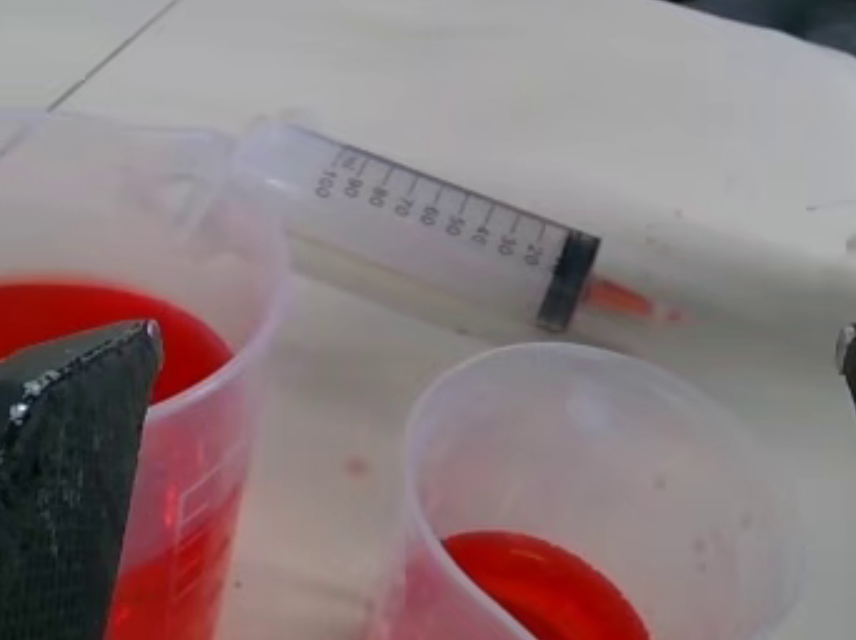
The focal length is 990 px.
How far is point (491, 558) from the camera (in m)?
0.222
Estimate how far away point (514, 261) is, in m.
0.348
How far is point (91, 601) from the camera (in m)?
0.082
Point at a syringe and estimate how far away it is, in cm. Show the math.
Pixel: (401, 218)
Opposite edges: (428, 283), (463, 189)
Apparent span = sqrt((463 - 428)**2 + (283 - 189)**2) = 100 px
Actual span ~ 3.6 cm
Distance = focal length * actual span / apparent span = 990 * 3.6 / 100 = 35.6 cm
